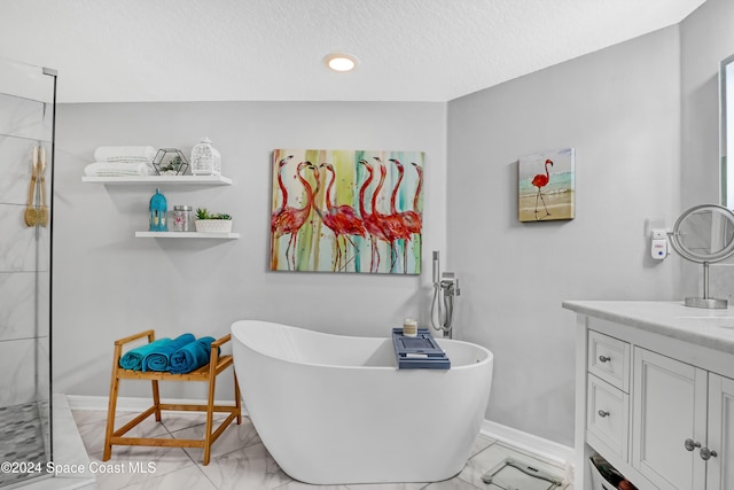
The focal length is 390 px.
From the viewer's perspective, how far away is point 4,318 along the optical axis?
155cm

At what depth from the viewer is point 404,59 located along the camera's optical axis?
2.16 metres

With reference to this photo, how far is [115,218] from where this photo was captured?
2.79 meters

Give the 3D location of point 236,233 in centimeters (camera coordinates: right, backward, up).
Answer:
(-90, -268, 8)

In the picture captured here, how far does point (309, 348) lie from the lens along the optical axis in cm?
251

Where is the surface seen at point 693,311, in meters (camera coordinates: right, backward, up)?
(1.10, -1.30, -0.22)

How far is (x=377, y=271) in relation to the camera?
2674 mm

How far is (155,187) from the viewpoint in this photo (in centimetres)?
279

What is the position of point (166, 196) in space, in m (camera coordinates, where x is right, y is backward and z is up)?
(-1.44, -2.78, 0.35)

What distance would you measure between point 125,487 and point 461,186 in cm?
249

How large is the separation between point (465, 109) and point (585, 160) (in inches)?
34.0

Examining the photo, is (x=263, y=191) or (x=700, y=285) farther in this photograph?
(x=263, y=191)

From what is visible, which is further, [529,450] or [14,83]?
[529,450]

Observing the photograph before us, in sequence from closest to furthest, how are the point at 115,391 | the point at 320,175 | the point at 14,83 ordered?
1. the point at 14,83
2. the point at 115,391
3. the point at 320,175

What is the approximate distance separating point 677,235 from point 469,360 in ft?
3.98

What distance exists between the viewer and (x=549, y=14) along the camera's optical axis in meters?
1.75

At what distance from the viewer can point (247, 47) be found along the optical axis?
208 centimetres

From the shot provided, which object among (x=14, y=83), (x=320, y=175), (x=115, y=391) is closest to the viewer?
(x=14, y=83)

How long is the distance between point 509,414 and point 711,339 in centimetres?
175

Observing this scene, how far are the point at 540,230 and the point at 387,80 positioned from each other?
4.28 ft

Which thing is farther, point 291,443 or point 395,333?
point 395,333

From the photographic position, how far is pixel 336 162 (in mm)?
2703

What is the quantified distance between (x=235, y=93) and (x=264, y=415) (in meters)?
2.08
